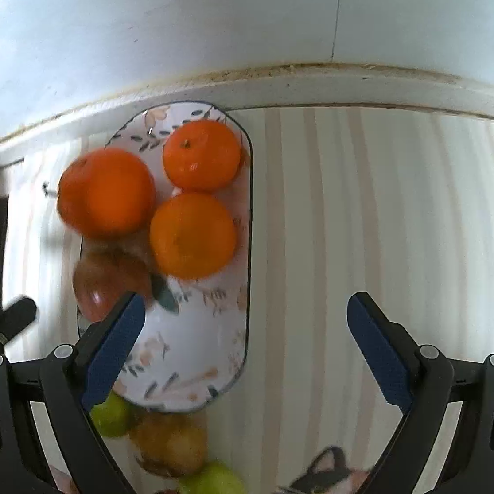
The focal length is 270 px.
From this photo, how wide is the small orange at 193,232? [centimetres] Leave out the unit. 6.0
Which one is closer up, the small orange at 193,232 or the fruit bowl? small orange
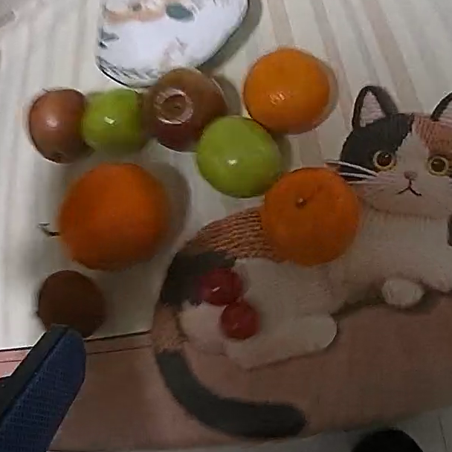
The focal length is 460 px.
From this photo, how wide is the orange at 311,207? [centimetres] Leave out the unit. 6.2
Which one is closer up, the orange at 311,207 or the plate? orange
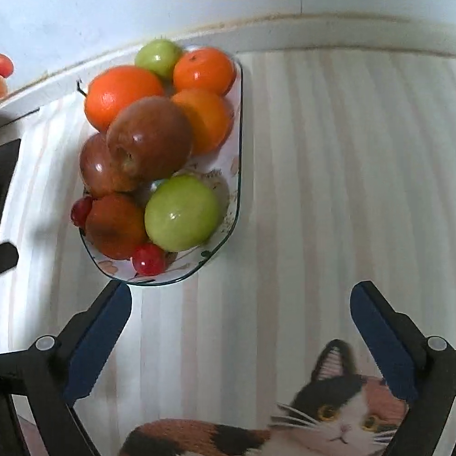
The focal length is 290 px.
From this photo, how wide is the large green apple at 181,214? [centimetres] Leave out the unit. 5.2
Which one is closer up, the oval patterned dish or the large green apple at 181,214? large green apple
